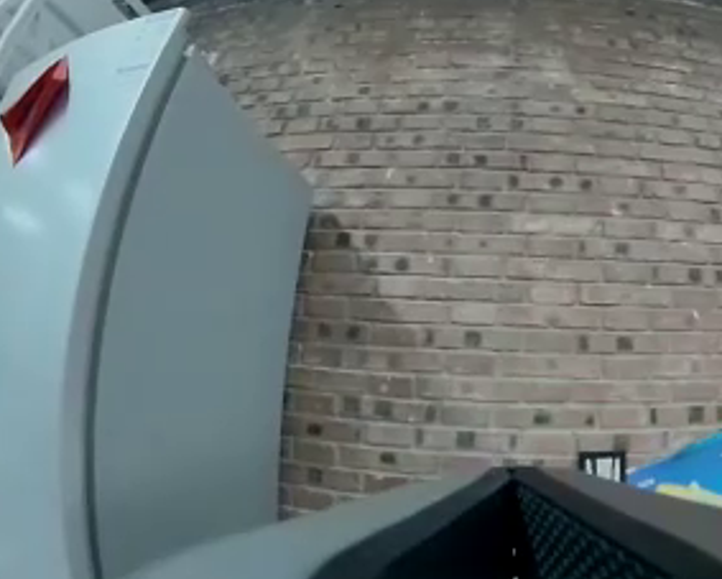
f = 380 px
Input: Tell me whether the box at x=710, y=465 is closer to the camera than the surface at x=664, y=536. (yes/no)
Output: no
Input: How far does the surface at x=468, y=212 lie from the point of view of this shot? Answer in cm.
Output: 91.6 cm
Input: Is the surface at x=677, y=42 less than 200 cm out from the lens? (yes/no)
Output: yes
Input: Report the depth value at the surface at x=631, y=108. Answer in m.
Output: 0.821 m
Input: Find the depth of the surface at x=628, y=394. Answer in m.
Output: 0.699 m
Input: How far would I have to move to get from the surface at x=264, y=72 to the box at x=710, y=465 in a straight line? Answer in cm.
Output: 148.4 cm
